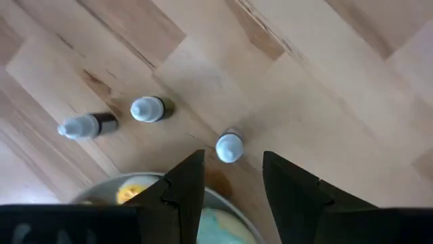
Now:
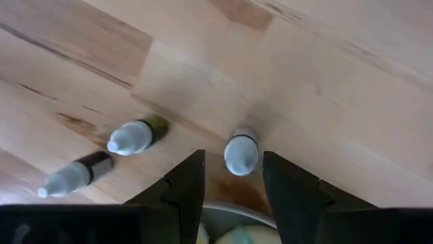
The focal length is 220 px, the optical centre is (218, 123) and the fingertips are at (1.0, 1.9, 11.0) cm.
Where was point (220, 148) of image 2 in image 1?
[211, 139]
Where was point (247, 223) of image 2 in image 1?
[215, 205]
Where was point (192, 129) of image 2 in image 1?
[192, 117]
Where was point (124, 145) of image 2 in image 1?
[143, 113]
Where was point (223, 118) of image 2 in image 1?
[221, 116]
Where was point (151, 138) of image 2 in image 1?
[161, 115]
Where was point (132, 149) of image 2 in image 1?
[146, 119]
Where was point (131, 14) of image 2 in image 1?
[174, 10]
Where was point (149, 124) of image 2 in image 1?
[164, 104]
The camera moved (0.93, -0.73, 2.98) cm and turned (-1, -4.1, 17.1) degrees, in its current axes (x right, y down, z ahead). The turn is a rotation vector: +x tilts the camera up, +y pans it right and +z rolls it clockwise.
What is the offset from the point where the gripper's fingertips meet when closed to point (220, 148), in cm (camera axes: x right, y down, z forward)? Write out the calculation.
In image 1: (211, 139)
Lens distortion: small
With the camera's turn undone = (211, 139) rotated by (1, 4.1, -17.1) degrees = (231, 134)
Shift in y = 134 − 148 = -14 px
Pixels from centre = 134 − 123 = 11 px
Depth = (focal length × move down − pixels from centre × move ahead) ÷ shift = (220 × (-0.73) − 11 × 2.98) ÷ (-14) = (-160.6 − 32.78) ÷ (-14) = -193.38 ÷ (-14) = 13.8 cm
Right of the camera = (x − centre x) × depth ÷ focal length = (220 − 218) × 13.8 ÷ 220 = 0.1 cm
Down from the camera = (y − centre y) × depth ÷ focal length = (148 − 123) × 13.8 ÷ 220 = 1.6 cm
From the fingertips = (right, down, depth) − fingertips = (0.1, 1.6, 13.8) − (1.0, 1.9, 11.0) = (-0.9, -0.3, 2.8) cm
Is that point where the fingertips would close? no
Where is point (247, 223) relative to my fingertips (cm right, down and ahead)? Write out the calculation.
In image 1: (215, 205)
Lens distortion: small
With the camera's turn undone = (215, 205) rotated by (1, 4.1, -17.1) degrees = (254, 196)
Shift in y = 196 − 223 = -27 px
Pixels from centre = 196 − 123 = 73 px
Depth = (focal length × move down − pixels from centre × move ahead) ÷ shift = (220 × (-0.73) − 73 × 2.98) ÷ (-27) = (-160.6 − 217.54) ÷ (-27) = -378.14 ÷ (-27) = 14.0 cm
Right of the camera = (x − centre x) × depth ÷ focal length = (247 − 218) × 14.0 ÷ 220 = 1.8 cm
Down from the camera = (y − centre y) × depth ÷ focal length = (223 − 123) × 14.0 ÷ 220 = 6.4 cm
From the fingertips = (right, down, depth) − fingertips = (1.8, 6.4, 14.0) − (1.0, 1.9, 11.0) = (0.8, 4.5, 3.0) cm
Is that point where the fingertips would close? no
